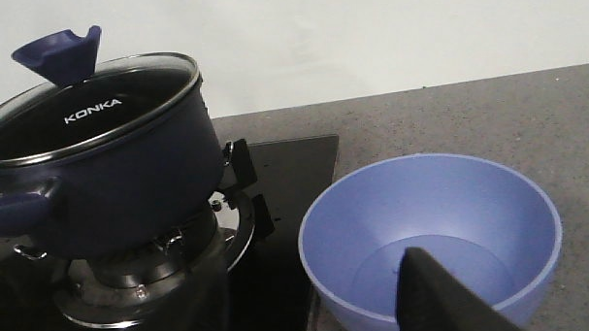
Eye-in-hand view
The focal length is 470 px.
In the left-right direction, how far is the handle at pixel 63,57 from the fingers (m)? Left by 0.176 metres.
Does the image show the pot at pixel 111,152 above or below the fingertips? Above.
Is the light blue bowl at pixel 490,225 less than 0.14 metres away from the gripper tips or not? Nope.
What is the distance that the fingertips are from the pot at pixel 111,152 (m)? 0.225 metres.
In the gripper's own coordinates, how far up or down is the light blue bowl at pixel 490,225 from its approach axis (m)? Down by 0.089 metres.
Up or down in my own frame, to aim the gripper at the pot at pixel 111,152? Down.
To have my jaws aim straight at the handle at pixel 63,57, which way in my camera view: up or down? Up.
